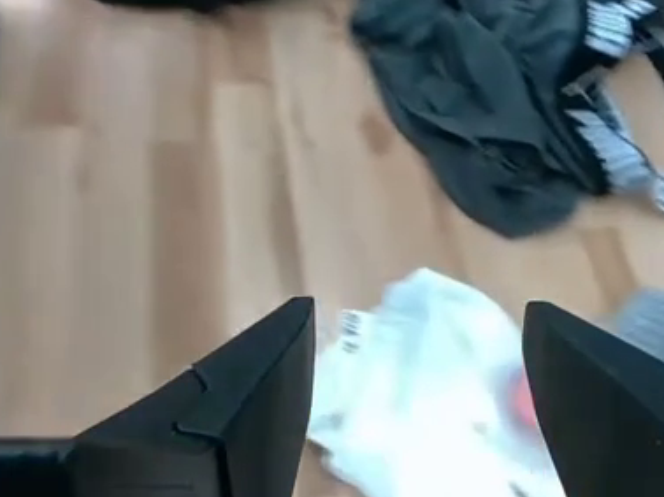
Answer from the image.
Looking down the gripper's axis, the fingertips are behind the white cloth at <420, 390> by 14.8 centimetres.
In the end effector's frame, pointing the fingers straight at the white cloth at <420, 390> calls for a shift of 1.4 centimetres right and 11.6 centimetres down.
